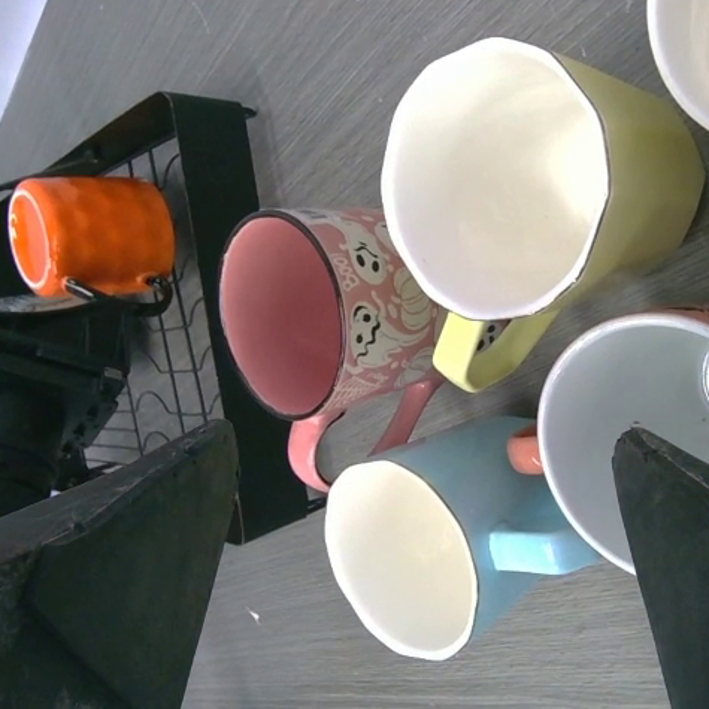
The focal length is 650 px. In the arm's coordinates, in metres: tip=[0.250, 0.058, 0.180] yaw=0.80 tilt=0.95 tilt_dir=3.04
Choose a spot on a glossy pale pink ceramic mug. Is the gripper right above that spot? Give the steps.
Glossy pale pink ceramic mug: at (332, 320)
Spot straight below the gripper: (577, 384)
Offset right in the picture ≈ -0.108 m
Offset up in the picture ≈ 0.012 m
Picture right, in the arm's axes = (cos(yaw), sin(yaw)) = (cos(0.80), sin(0.80)) = (0.697, 0.717)
Picture up, in the arm's axes = (-sin(yaw), cos(yaw)) = (-0.717, 0.697)
Move = offset right × picture right + offset up × picture up = -0.108 × (0.697, 0.717) + 0.012 × (-0.717, 0.697) = (-0.084, -0.069) m
Target = tip + move = (0.250, 0.058) + (-0.084, -0.069) = (0.166, -0.011) m
Distance to move = √((-0.084)² + (-0.069)²) = 0.109 m
Lined up (within 0.02 m)? 0.109 ≥ 0.02, so no
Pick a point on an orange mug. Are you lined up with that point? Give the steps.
Orange mug: at (90, 223)
Spot straight below the gripper: (577, 384)
Offset right in the picture ≈ -0.367 m
Offset up in the picture ≈ 0.056 m
Picture right, in the arm's axes = (cos(yaw), sin(yaw)) = (cos(0.80), sin(0.80)) = (0.697, 0.717)
Picture up, in the arm's axes = (-sin(yaw), cos(yaw)) = (-0.717, 0.697)
Move = offset right × picture right + offset up × picture up = -0.367 × (0.697, 0.717) + 0.056 × (-0.717, 0.697) = (-0.296, -0.224) m
Target = tip + move = (0.250, 0.058) + (-0.296, -0.224) = (-0.046, -0.166) m
Distance to move = √((-0.296)² + (-0.224)²) = 0.371 m
Lined up (within 0.02 m)? 0.371 ≥ 0.02, so no
